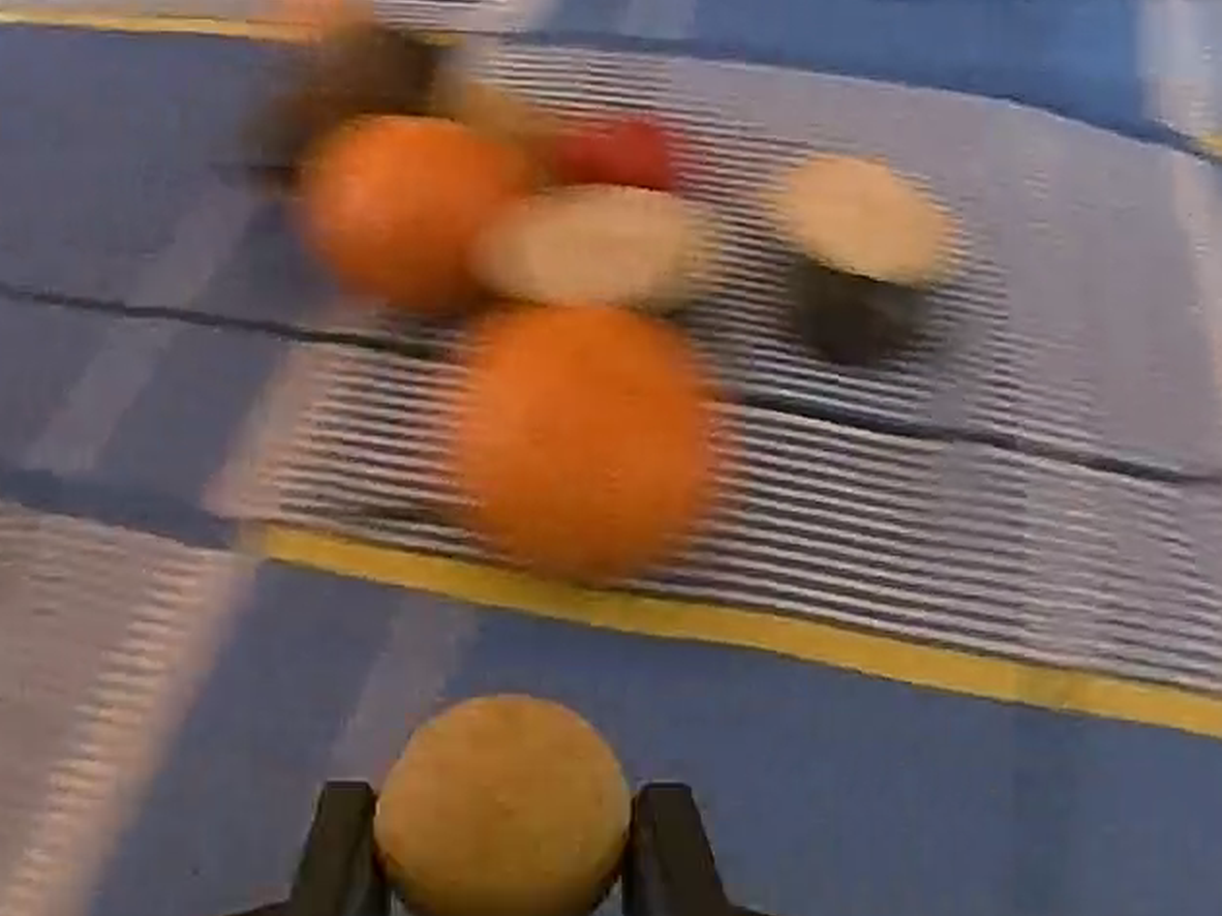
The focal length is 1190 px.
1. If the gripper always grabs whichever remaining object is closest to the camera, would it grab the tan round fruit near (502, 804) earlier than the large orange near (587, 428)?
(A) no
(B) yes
B
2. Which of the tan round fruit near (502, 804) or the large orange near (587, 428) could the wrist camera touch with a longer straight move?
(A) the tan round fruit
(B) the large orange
B
